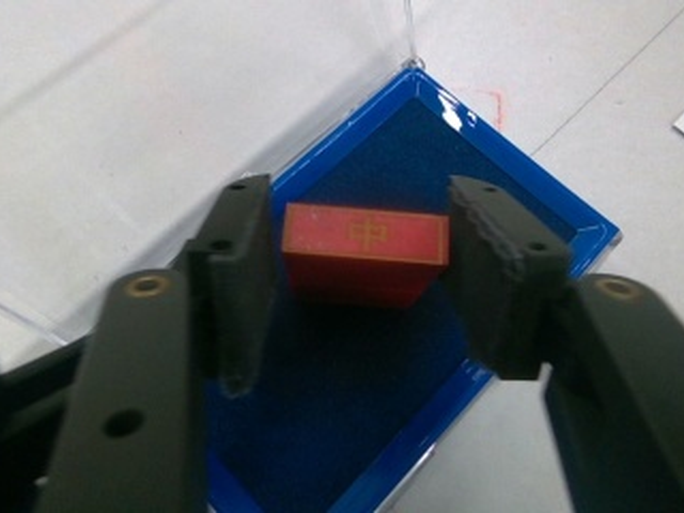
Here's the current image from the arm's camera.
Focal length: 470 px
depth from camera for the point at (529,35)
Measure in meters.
0.179
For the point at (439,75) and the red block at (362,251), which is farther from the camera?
point at (439,75)
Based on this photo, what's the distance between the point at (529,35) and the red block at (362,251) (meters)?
0.135
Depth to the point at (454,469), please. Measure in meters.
0.131
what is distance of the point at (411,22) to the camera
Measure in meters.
0.180
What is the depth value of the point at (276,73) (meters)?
0.170
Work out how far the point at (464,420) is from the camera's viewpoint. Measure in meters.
0.135
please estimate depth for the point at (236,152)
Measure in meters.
0.160
